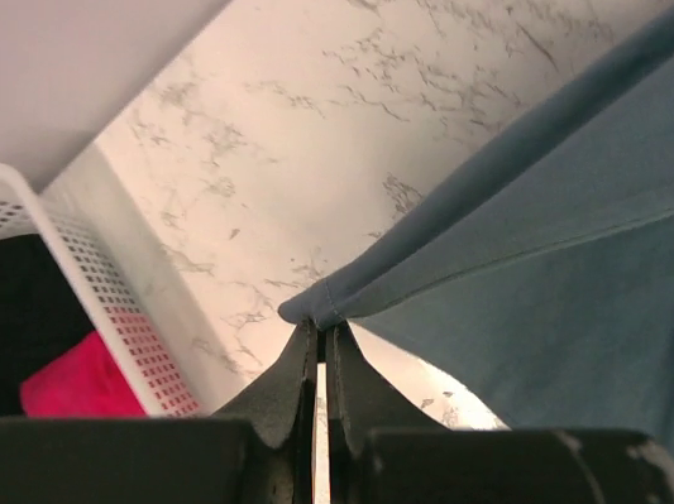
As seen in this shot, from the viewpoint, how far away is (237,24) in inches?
17.88

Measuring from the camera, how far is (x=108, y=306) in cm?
41.4

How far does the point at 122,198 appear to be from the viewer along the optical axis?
1.619 feet

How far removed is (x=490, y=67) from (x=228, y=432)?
416 millimetres

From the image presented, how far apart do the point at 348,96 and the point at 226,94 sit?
116 millimetres

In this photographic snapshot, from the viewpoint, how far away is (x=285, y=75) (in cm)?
44.4

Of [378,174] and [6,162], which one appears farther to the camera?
[6,162]

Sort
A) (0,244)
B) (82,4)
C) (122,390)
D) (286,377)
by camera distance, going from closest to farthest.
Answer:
(286,377)
(82,4)
(122,390)
(0,244)

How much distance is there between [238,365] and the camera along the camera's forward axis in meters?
0.47

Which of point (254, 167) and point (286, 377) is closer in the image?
point (286, 377)

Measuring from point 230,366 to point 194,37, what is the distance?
0.31 meters

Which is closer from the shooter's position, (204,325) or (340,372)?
(340,372)

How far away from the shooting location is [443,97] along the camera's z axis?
40.8cm

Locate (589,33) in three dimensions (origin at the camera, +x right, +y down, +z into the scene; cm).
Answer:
(19.0, -16.5, 37.7)

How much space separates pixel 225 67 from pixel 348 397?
43.5 centimetres

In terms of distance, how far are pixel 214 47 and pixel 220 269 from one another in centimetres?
20.7

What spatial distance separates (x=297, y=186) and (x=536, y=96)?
0.680ft

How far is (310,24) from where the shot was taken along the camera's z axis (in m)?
0.44

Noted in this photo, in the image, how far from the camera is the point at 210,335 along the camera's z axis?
0.47 metres

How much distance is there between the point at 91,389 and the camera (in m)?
0.43

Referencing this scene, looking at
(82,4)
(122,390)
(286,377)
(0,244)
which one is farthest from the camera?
(0,244)

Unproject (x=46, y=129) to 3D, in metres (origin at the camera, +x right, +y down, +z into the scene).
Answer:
(-0.271, -0.114, 0.456)

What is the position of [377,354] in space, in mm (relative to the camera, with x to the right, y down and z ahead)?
(35, 89, 428)
